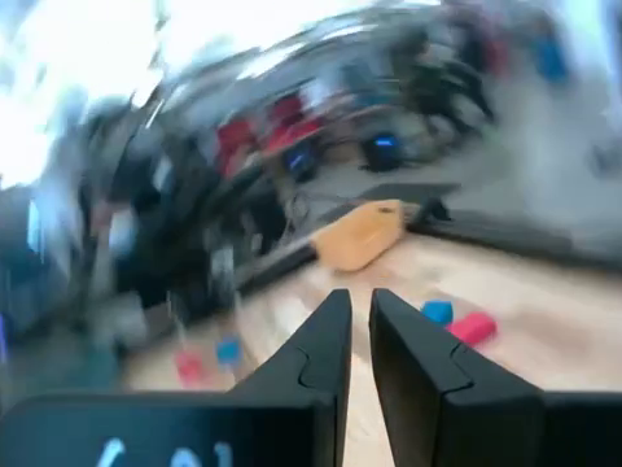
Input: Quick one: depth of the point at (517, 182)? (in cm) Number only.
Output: 322.3
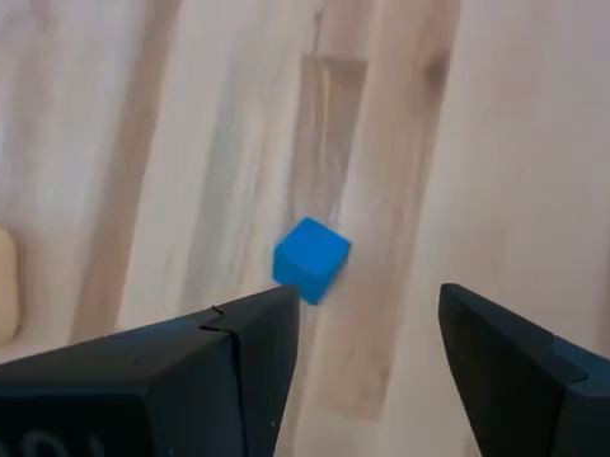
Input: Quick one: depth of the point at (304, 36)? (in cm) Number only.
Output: 24.0
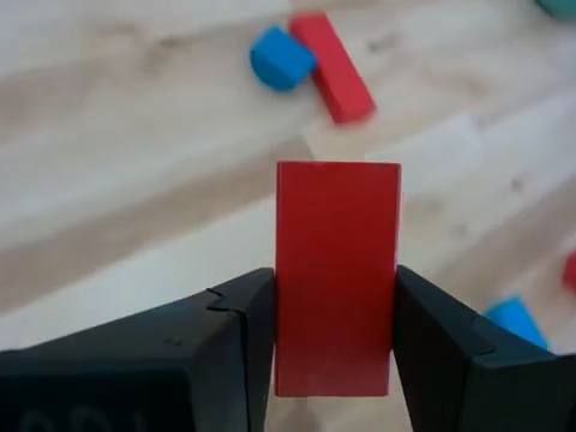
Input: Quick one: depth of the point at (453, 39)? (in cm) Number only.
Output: 35.4
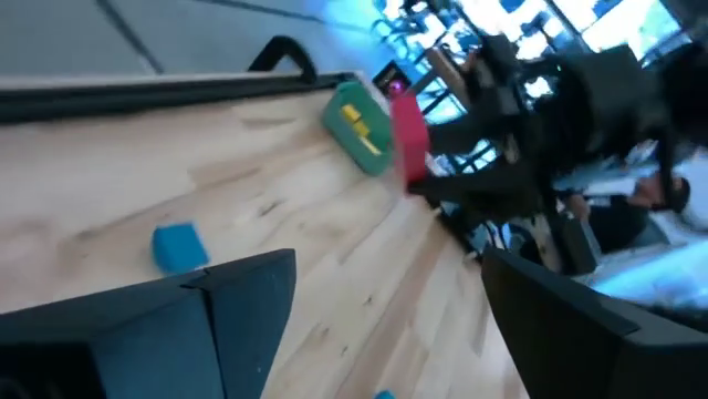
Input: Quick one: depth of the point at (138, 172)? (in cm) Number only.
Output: 31.1
